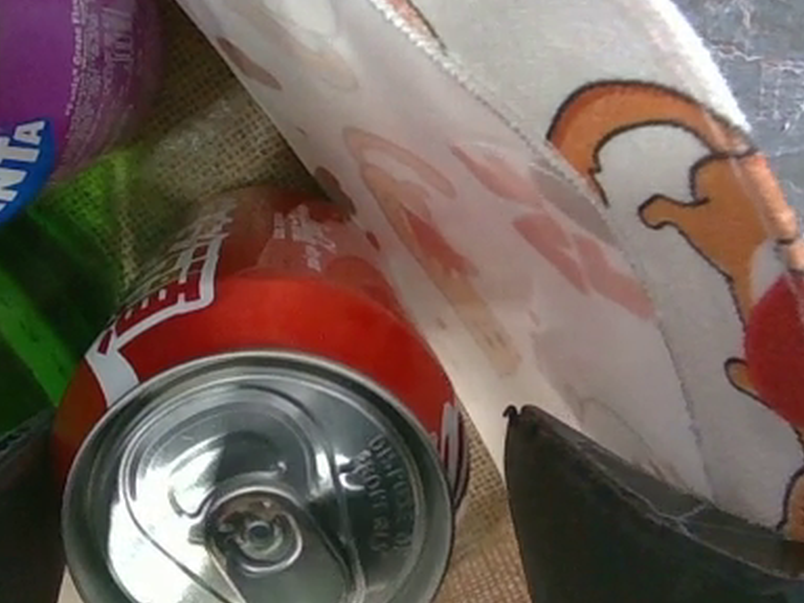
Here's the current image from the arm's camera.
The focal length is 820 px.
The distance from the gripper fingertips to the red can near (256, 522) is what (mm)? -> 41
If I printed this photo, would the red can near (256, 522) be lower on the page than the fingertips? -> yes
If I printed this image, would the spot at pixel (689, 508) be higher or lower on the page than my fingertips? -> lower
